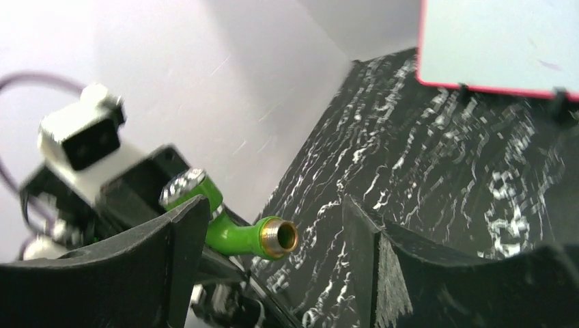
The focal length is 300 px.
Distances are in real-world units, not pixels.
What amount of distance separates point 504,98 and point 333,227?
1.215 feet

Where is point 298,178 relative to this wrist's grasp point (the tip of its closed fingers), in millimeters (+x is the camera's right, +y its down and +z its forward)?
(29, 14, 657)

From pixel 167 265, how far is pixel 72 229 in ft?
0.787

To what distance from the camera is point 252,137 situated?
2.877 ft

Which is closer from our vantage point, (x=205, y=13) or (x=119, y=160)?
(x=119, y=160)

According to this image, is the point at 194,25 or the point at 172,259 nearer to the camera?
the point at 172,259

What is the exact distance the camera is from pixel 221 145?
0.837 metres

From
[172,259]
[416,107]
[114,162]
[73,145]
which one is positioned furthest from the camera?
[416,107]

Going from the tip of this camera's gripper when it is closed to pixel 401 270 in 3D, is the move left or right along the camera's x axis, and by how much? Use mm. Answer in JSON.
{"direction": "right", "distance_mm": 36}

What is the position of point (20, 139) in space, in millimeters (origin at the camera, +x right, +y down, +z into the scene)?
(-578, -60, 628)

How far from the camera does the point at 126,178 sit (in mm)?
230

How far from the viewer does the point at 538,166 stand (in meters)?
0.381

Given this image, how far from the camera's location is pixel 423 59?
608 millimetres

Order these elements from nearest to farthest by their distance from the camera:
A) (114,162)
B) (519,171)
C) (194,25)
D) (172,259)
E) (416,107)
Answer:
(172,259) → (114,162) → (519,171) → (416,107) → (194,25)

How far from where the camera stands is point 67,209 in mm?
266

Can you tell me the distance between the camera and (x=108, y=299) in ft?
0.215

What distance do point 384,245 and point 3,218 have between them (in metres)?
0.847

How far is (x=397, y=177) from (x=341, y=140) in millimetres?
237

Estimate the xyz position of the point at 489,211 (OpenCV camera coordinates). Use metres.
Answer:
(0.267, 0.060, 0.394)

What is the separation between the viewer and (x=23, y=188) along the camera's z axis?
0.823 feet

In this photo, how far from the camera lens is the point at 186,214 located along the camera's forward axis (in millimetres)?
116

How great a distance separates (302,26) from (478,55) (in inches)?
22.10

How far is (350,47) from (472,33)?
0.496 meters

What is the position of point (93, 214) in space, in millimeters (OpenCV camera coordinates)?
(-186, 45, 276)

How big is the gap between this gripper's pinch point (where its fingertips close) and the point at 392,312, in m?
0.081

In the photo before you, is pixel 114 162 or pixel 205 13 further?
pixel 205 13

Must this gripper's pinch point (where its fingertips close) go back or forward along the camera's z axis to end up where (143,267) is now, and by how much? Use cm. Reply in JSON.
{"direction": "back", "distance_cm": 6.8}
